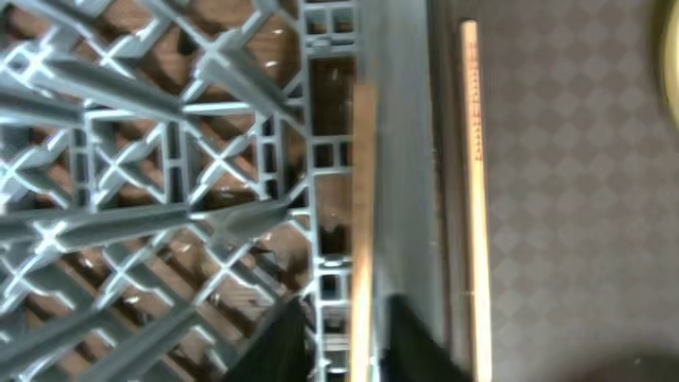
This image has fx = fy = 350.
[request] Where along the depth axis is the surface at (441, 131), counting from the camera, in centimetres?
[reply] It's roughly 18.2cm from the lens.
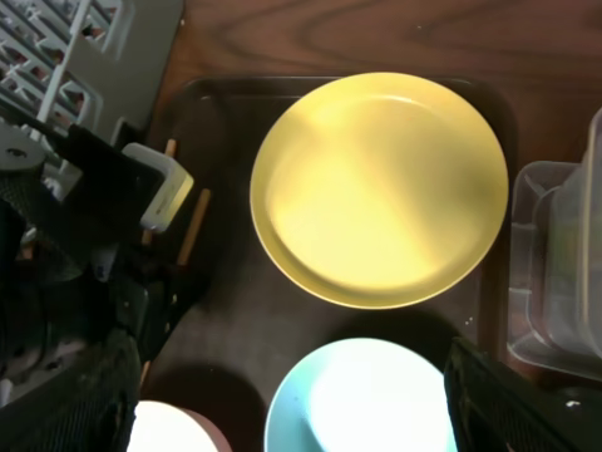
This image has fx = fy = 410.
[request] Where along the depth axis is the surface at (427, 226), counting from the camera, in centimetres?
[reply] It's roughly 30.0cm from the lens.
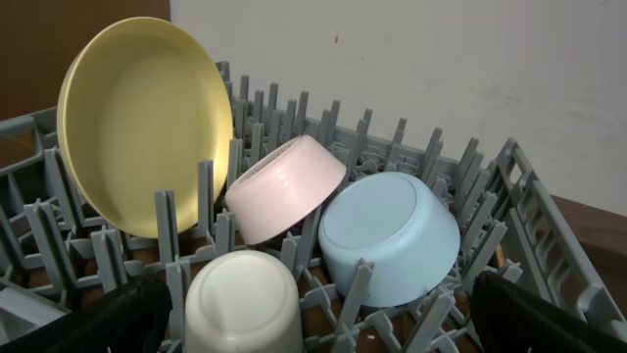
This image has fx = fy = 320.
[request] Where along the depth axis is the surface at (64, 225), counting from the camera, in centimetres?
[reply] It's roughly 29.1cm from the lens.
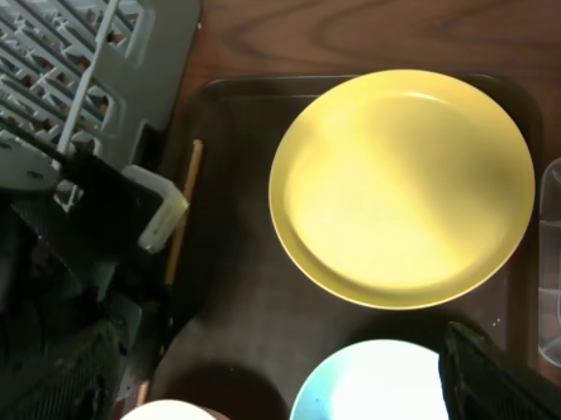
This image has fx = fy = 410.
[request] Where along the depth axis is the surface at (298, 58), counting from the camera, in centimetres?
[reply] It's roughly 38.4cm from the lens.
